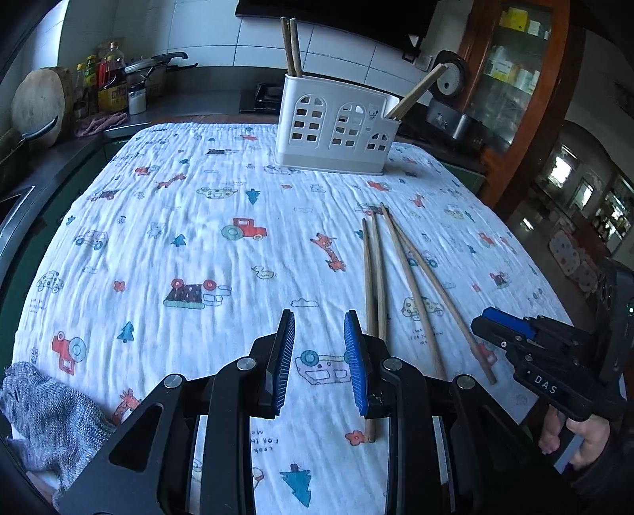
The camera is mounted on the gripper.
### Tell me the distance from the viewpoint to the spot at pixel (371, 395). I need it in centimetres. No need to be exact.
7

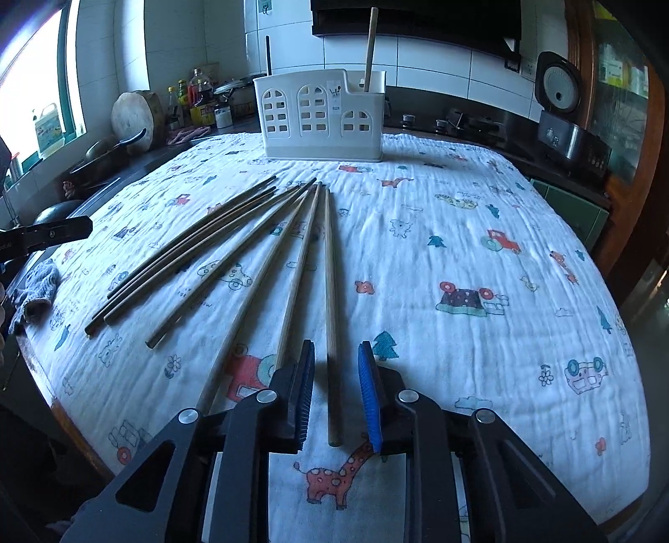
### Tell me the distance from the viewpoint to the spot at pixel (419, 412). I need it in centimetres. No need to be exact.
7

